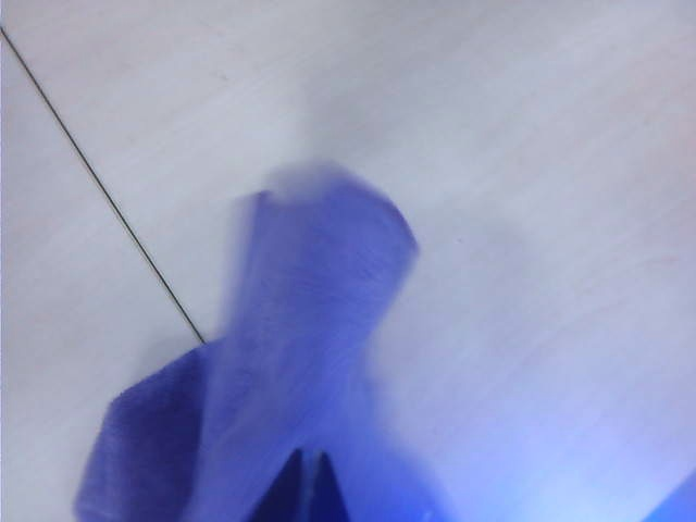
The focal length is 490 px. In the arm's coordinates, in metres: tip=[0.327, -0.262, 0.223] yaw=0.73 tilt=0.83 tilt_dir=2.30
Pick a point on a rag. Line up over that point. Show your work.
Rag: pixel (314, 295)
Where the gripper would land: (333, 438)
Gap right in the picture ≈ -0.013 m
Gap up in the picture ≈ 0.076 m
Picture right, in the arm's axes = (cos(yaw), sin(yaw)) = (cos(0.73), sin(0.73)) = (0.745, 0.667)
Picture up, in the arm's axes = (-sin(yaw), cos(yaw)) = (-0.667, 0.745)
Move = gap right × picture right + gap up × picture up = -0.013 × (0.745, 0.667) + 0.076 × (-0.667, 0.745) = (-0.060, 0.048) m
Goal = tip + move = (0.327, -0.262) + (-0.060, 0.048) = (0.267, -0.214) m
Length of the move = √((-0.060)² + 0.048²) = 0.077 m
Lined up already (within 0.02 m)? 0.077 ≥ 0.02, so no
